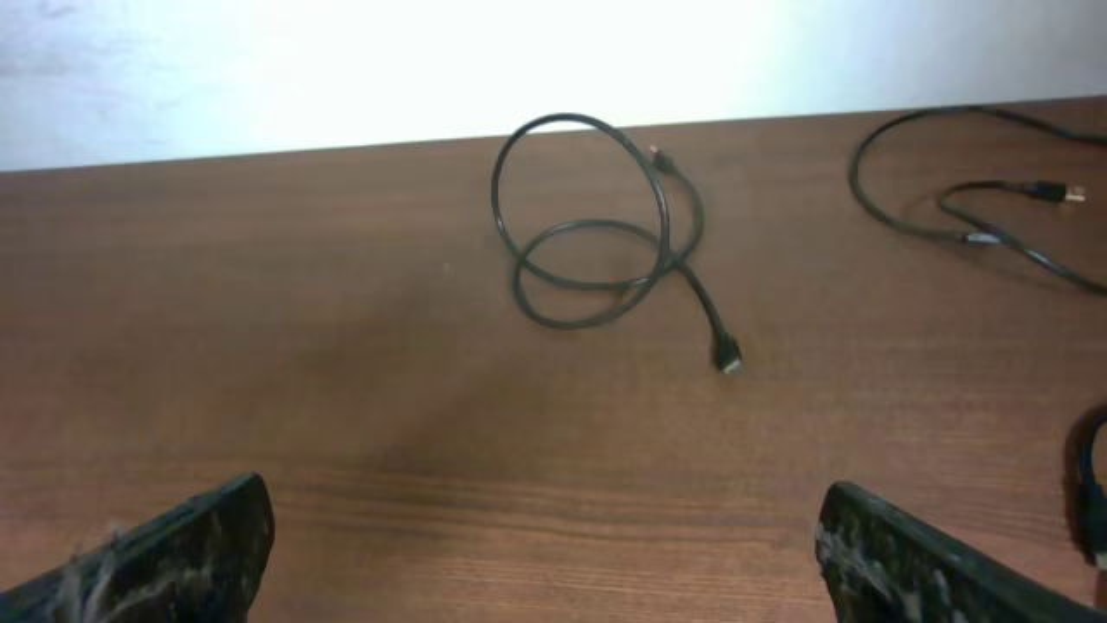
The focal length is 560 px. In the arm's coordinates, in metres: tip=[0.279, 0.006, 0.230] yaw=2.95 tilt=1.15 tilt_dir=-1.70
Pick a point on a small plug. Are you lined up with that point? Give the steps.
Small plug: pixel (729, 353)
Going straight down, the gripper lands: below the picture
Offset right in the picture ≈ 0.093 m
Offset up in the picture ≈ 0.195 m
Picture right, in the arm's axes = (cos(yaw), sin(yaw)) = (cos(2.95), sin(2.95)) = (-0.982, 0.190)
Picture up, in the arm's axes = (-sin(yaw), cos(yaw)) = (-0.190, -0.982)
Move = offset right * picture right + offset up * picture up = 0.093 * (-0.982, 0.190) + 0.195 * (-0.190, -0.982) = (-0.128, -0.174) m
New position = tip + move = (0.279, 0.006) + (-0.128, -0.174) = (0.151, -0.168) m
Distance to move = sqrt((-0.128)^2 + (-0.174)^2) = 0.216 m
Lined up (within 0.02 m)? 0.216 >= 0.02, so no
